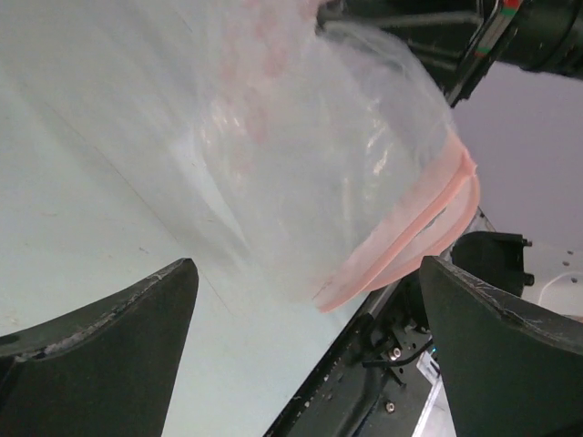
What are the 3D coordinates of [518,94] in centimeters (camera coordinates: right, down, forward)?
(34.5, -18.9, 57.4)

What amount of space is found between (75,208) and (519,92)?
0.604m

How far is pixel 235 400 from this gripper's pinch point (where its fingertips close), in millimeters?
224

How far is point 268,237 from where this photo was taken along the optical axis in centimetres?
40.9

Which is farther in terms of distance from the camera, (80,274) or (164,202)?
(164,202)

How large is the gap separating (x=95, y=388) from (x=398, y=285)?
0.436 metres

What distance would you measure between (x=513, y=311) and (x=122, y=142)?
1.160 ft

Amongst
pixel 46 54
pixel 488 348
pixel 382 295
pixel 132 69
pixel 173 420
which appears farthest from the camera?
pixel 382 295

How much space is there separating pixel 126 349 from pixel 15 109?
0.314m

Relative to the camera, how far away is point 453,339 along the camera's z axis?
11.3 cm

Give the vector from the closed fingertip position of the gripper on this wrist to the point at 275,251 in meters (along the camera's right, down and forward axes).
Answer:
(-0.022, 0.015, 0.258)

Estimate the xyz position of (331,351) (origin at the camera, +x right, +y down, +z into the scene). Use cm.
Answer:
(4.2, 13.8, 40.4)

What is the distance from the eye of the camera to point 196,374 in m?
0.316

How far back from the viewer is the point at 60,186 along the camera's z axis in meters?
0.318

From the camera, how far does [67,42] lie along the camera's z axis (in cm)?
37.4

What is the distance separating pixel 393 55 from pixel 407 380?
356 mm

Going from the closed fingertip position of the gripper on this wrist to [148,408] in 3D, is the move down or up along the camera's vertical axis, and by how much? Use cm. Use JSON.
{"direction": "down", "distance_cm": 3.3}

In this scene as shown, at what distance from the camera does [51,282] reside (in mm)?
287

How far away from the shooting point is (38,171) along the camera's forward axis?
0.313m

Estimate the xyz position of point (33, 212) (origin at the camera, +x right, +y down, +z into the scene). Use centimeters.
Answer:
(-19.1, -0.4, 29.9)

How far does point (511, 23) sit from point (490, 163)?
20.32 inches

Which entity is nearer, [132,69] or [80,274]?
[80,274]

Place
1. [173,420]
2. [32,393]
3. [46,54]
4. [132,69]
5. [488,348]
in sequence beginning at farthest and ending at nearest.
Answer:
1. [132,69]
2. [46,54]
3. [173,420]
4. [488,348]
5. [32,393]

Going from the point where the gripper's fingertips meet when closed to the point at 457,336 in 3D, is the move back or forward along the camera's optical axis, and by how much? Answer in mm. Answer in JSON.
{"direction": "back", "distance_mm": 39}

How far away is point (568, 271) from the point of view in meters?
0.353

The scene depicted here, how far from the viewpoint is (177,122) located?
1.335 feet

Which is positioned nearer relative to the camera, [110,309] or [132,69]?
[110,309]
